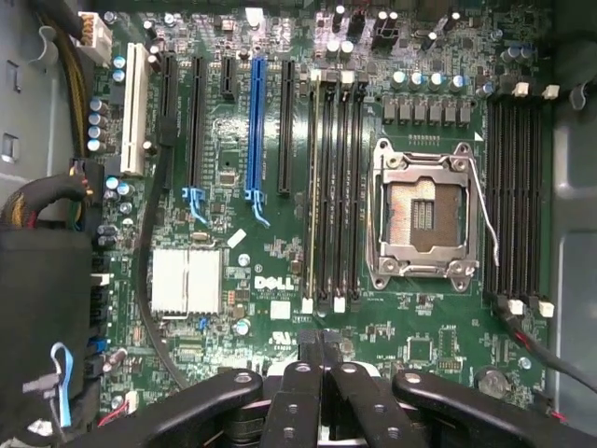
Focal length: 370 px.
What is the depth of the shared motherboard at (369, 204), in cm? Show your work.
True size ≈ 31.0 cm
Edge pixels: (104, 206), (549, 203)
Size in the image = √((549 − 104)² + (206 − 203)²) = 445 px
Depth = focal length × true size / size in the image = 370 × 31.0 / 445 = 25.8 cm
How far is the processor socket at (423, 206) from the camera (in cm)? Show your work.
True size ≈ 8.3 cm
Edge pixels: (422, 276), (425, 154)
Size in the image = √((425 − 422)² + (276 − 154)²) = 122 px
Depth = focal length × true size / size in the image = 370 × 8.3 / 122 = 25.2 cm
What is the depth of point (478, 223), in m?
0.252
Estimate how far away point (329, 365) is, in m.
0.120
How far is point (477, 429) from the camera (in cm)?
8.6
